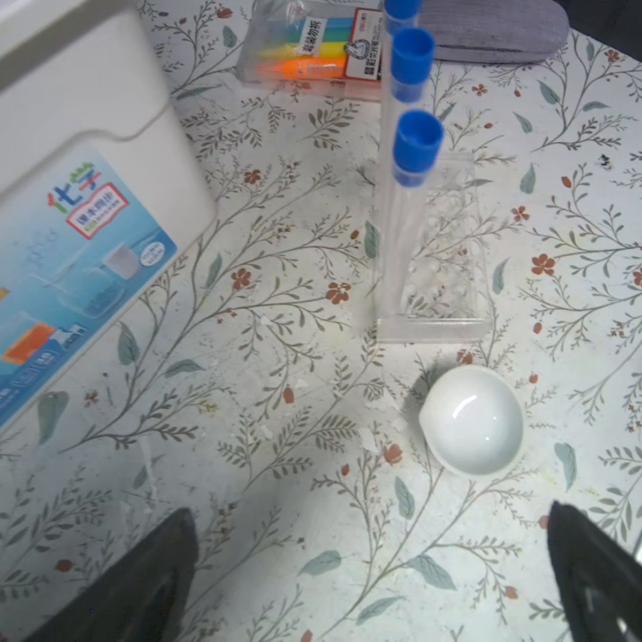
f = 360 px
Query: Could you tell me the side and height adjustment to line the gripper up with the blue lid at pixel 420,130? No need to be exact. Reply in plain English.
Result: Getting the TCP in line with the blue lid at pixel 420,130 takes 2 centimetres right and 9 centimetres up.
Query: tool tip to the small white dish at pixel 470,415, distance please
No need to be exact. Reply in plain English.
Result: The Euclidean distance from the gripper fingertips to the small white dish is 16 centimetres.
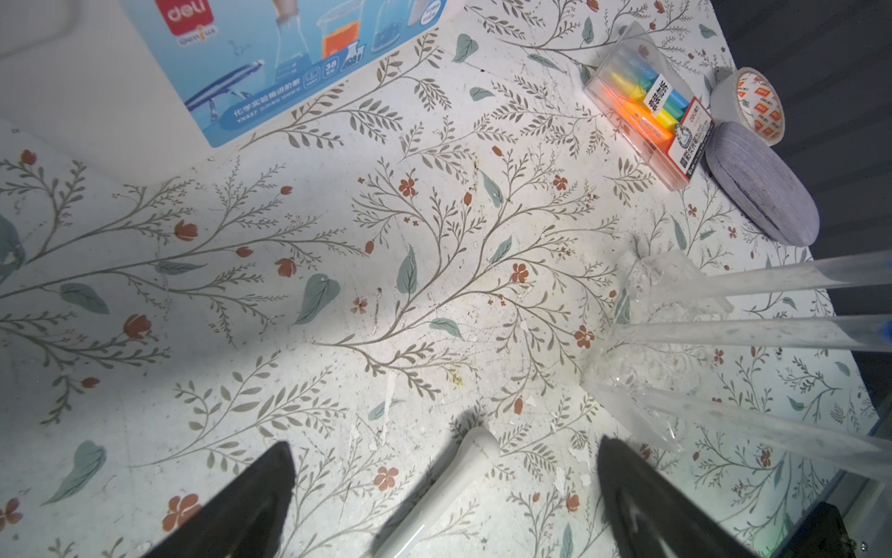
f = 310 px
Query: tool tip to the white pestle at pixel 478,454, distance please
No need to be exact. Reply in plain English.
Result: The Euclidean distance from the gripper fingertips to the white pestle at pixel 478,454 is 11 centimetres.
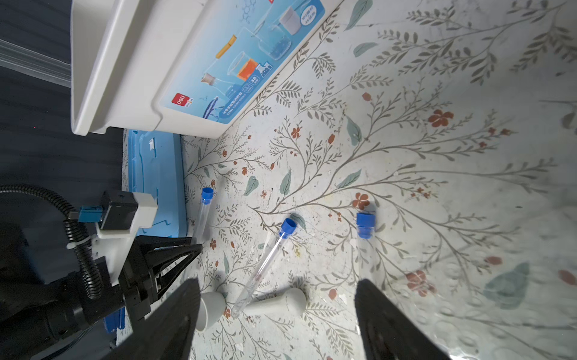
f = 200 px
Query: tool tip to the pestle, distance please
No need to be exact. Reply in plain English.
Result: The Euclidean distance from the gripper fingertips to the pestle is 14 centimetres.
